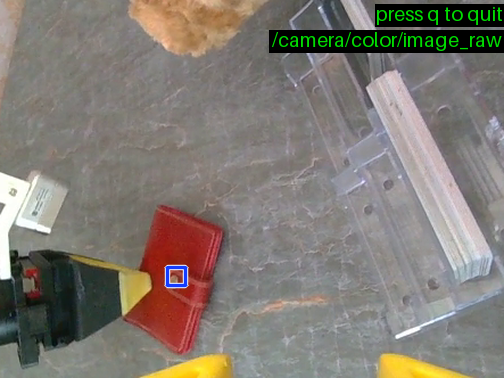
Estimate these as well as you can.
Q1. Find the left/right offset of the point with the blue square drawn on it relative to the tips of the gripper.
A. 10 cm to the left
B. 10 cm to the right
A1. A

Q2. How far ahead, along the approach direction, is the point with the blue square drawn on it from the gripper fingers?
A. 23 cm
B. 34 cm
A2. A

